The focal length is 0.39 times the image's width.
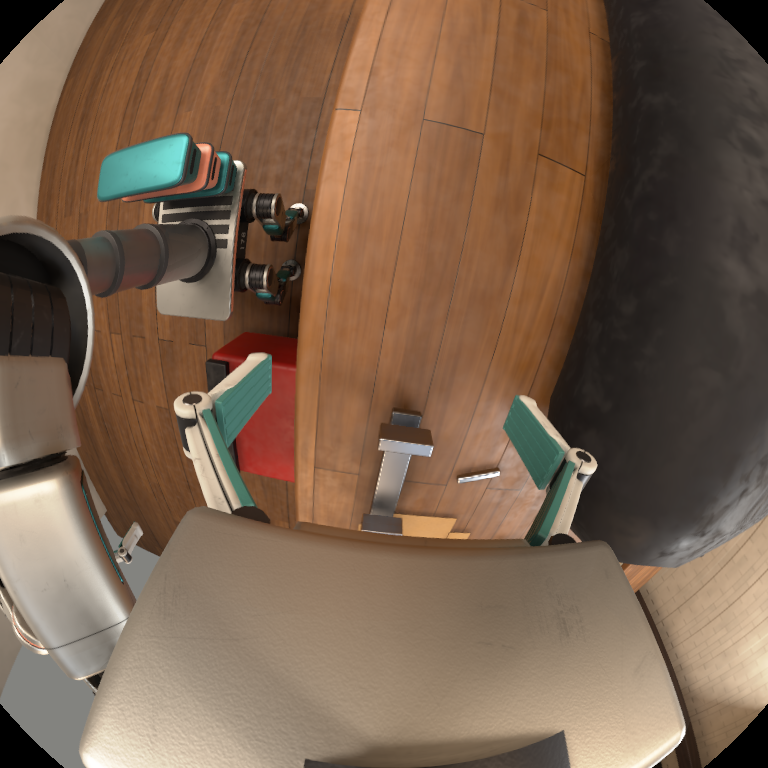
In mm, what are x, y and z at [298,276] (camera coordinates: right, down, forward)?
(-383, -482, 1255)

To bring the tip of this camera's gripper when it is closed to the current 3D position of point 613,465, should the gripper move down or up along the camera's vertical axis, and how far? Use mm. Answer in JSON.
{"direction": "down", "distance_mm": 86}

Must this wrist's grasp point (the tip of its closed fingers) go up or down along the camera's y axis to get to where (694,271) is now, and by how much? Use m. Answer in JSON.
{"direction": "up", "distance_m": 0.113}

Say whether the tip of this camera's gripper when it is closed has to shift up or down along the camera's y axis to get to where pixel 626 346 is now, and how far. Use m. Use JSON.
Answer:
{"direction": "up", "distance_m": 0.046}

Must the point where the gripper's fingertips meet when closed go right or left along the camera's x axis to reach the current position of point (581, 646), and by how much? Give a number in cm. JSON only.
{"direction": "right", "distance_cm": 2.8}

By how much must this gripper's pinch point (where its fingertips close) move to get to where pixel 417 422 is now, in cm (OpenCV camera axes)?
(5.4, 6.4, 36.1)

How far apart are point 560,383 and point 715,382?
249mm

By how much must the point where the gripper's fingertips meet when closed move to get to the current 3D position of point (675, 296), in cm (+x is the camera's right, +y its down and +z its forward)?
(28.2, -9.2, 1.6)

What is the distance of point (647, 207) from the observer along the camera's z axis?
19.9 cm

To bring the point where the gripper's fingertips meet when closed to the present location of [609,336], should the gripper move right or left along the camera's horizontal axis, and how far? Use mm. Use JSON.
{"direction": "right", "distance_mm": 255}

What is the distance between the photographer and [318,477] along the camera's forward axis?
64.5 centimetres

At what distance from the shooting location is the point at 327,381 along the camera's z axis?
0.542 m

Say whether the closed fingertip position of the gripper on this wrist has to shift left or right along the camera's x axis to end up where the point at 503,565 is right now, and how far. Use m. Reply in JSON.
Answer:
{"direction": "right", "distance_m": 0.017}

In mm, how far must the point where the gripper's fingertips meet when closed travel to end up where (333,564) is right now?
132

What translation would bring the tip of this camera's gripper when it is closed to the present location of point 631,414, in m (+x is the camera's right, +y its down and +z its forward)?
(0.259, 0.027, 0.073)

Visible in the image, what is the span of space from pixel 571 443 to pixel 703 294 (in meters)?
0.243

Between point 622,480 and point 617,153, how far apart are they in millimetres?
433

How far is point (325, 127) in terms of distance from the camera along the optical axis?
966mm

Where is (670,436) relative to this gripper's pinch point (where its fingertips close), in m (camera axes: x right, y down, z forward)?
(0.279, 0.047, 0.028)

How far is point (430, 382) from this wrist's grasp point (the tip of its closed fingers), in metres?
0.375
